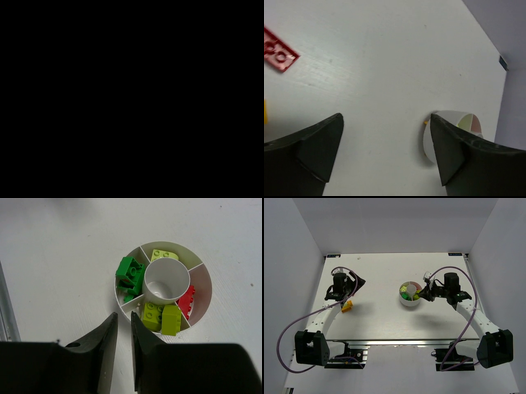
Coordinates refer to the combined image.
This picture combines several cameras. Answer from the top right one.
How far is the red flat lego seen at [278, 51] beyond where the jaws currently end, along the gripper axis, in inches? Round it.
I'd say 4 in.
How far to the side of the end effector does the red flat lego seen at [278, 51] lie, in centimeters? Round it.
15 cm to the left or so.
